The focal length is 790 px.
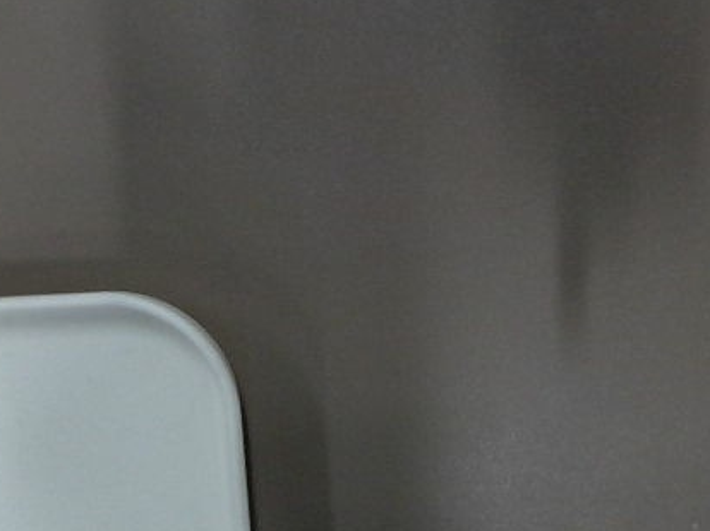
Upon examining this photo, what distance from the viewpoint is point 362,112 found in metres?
0.209

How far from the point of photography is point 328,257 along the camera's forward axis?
0.715 ft

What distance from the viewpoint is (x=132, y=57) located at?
0.212 metres

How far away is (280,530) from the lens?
0.234 m

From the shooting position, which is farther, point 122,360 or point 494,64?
point 122,360

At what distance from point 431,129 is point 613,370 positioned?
82 millimetres

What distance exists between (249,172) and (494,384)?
0.089 m

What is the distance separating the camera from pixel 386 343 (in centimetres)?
22.1

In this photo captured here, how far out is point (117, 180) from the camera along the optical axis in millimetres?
219

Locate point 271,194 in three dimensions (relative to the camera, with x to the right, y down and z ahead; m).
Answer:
(-0.023, -0.020, 0.216)

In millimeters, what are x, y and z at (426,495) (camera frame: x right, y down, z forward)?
(20, 65, 228)

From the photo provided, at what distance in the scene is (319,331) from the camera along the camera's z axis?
0.222 m

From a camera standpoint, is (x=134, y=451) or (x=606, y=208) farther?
(x=134, y=451)

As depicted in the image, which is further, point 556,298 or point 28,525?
point 28,525

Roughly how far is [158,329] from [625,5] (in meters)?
0.150

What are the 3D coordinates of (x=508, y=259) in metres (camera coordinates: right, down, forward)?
(0.041, -0.002, 0.213)

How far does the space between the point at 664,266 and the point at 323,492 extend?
113 millimetres

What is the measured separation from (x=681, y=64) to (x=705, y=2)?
0.054 ft

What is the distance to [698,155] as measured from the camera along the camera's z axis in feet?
0.668

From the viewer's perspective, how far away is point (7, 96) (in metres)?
0.217

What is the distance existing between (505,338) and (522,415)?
2.2 cm
